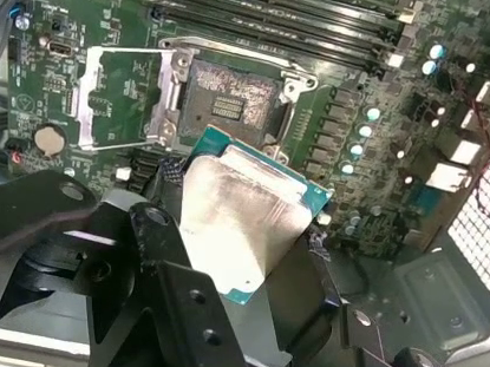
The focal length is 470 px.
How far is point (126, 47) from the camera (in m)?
0.29
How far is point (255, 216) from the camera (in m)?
0.14
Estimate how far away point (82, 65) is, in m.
0.30
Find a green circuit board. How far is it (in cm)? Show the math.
Pixel: (361, 156)
Opposite edges: (10, 112), (459, 112)
Size in pixels = 459 − 10 = 449 px
Physical size ≈ 29.8 cm
Depth = focal length × physical size ÷ size in pixels = 470 × 29.8 ÷ 449 = 31.2 cm
